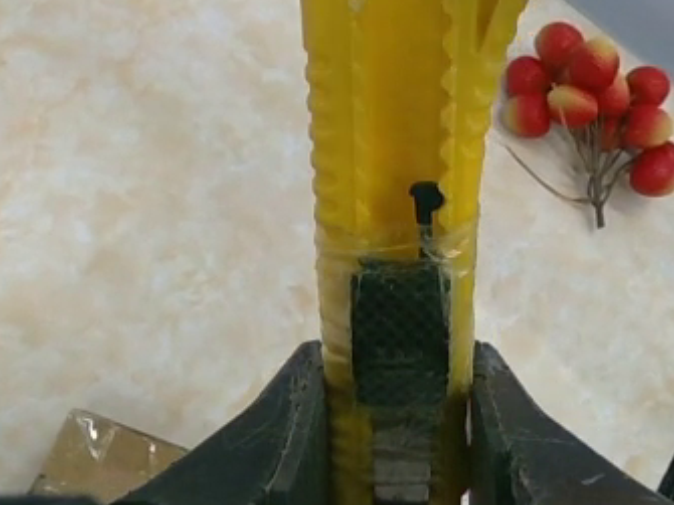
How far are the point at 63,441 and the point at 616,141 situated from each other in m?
0.478

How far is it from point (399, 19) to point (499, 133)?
57.7 centimetres

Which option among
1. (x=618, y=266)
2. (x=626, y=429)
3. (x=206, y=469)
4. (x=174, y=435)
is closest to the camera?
(x=206, y=469)

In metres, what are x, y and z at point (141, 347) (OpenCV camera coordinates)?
(-0.120, 0.059, 0.495)

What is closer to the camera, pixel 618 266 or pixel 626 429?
pixel 626 429

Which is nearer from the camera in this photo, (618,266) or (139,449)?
(139,449)

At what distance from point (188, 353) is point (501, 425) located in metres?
0.418

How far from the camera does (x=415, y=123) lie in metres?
0.099

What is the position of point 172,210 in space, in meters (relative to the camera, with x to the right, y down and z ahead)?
(-0.111, -0.028, 0.543)

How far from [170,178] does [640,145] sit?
372mm

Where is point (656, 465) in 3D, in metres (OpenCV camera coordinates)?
(0.230, 0.153, 0.545)

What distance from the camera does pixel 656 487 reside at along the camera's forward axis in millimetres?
537

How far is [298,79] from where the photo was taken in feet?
2.045

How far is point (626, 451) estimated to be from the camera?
544 millimetres

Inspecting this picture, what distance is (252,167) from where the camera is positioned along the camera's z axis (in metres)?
0.576

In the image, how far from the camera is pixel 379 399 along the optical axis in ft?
0.375

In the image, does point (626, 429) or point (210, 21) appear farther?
point (210, 21)

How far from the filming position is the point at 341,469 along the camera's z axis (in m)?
0.122

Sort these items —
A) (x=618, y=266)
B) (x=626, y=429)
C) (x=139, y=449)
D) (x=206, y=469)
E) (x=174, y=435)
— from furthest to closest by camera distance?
(x=618, y=266) → (x=626, y=429) → (x=174, y=435) → (x=139, y=449) → (x=206, y=469)

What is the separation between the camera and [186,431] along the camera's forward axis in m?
0.477

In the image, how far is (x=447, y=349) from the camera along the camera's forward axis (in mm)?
110

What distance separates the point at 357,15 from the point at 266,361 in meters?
0.431
